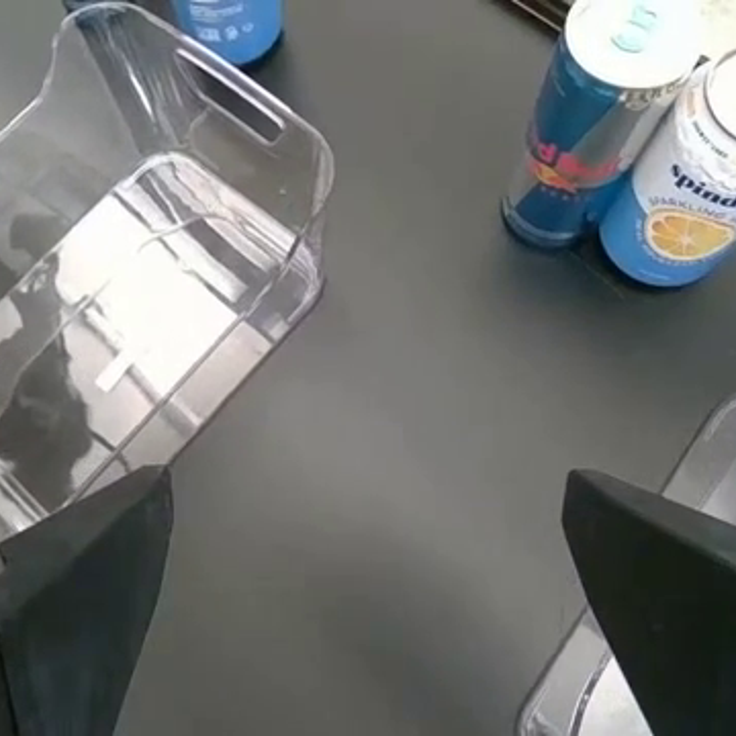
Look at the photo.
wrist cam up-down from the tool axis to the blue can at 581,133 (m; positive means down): -0.052
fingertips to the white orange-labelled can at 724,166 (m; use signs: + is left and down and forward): -0.156, -0.040, 0.181
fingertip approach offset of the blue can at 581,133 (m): 0.204
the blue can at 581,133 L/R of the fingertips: right
